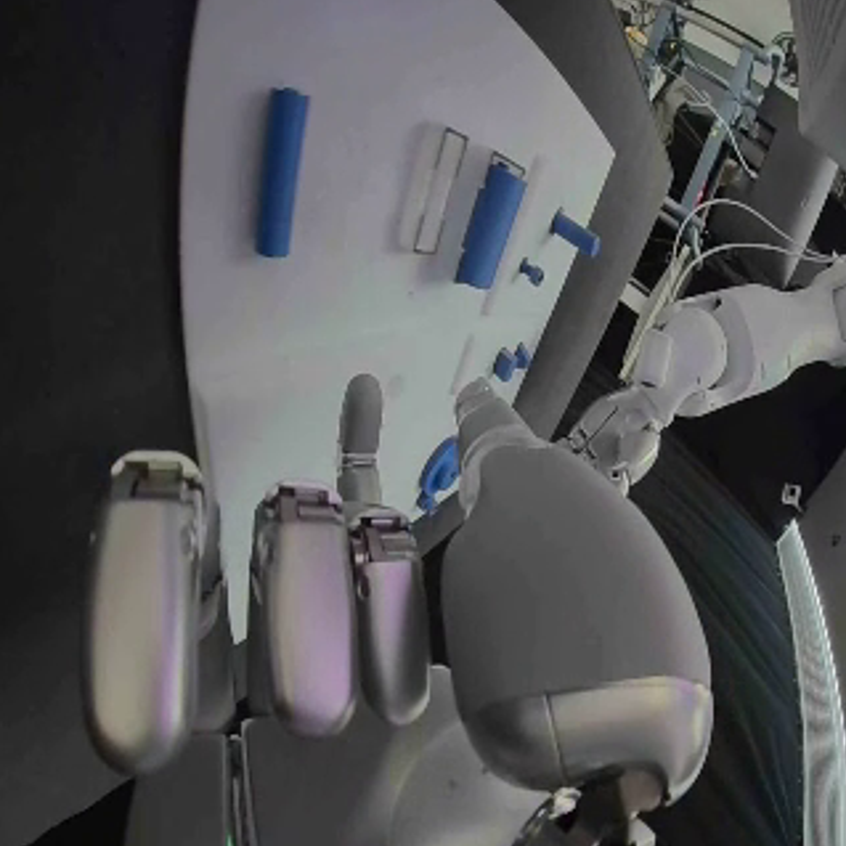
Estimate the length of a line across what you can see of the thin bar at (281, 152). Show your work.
Physical size ~ 5.0 cm
Edge pixels: (268, 255), (290, 89)
Size in pixels = sqrt((290 - 268)**2 + (255 - 89)**2) = 167 px
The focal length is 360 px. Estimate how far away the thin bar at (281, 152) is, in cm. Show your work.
Depth = focal length * physical size / size in pixels = 360 * 5.0 / 167 = 10.8 cm
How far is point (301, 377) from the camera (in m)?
0.179
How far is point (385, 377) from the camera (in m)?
0.232
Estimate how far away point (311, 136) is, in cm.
11.5
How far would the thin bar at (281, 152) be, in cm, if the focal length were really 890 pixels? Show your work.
Depth = focal length * physical size / size in pixels = 890 * 5.0 / 167 = 26.6 cm
